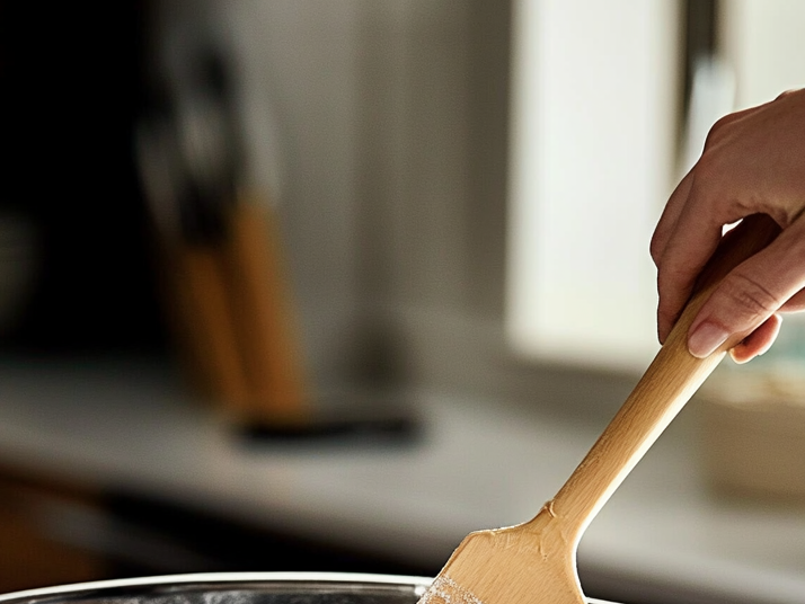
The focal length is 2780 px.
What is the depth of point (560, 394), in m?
2.077
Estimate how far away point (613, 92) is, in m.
2.041
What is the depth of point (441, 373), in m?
2.228
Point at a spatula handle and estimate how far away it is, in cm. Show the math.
Position in the image: (654, 390)
Edges: (566, 535), (766, 216)
Size in the image = sqrt((766 - 566)^2 + (535 - 216)^2) = 377 px
Real size ≈ 12.7 cm
Depth = focal length * real size / size in the image = 2780 * 12.7 / 377 = 93.6 cm
